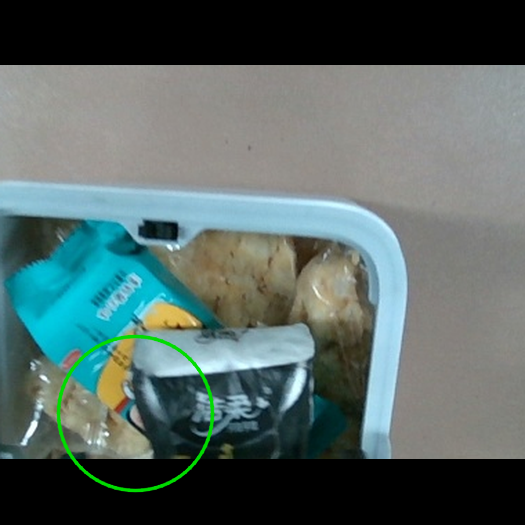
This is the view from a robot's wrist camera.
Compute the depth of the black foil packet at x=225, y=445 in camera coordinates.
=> Looks like 15 cm.
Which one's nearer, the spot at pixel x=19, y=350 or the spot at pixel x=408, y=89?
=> The spot at pixel x=19, y=350 sits closer.
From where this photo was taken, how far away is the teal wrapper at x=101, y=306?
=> It's 17 cm away.
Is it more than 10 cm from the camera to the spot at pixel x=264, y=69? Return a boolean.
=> True
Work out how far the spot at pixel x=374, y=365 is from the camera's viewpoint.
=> 16 cm from the camera.
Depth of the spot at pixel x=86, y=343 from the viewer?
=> 18 cm from the camera.
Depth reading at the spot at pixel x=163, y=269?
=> 18 cm.
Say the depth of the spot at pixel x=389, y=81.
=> It's 26 cm away.
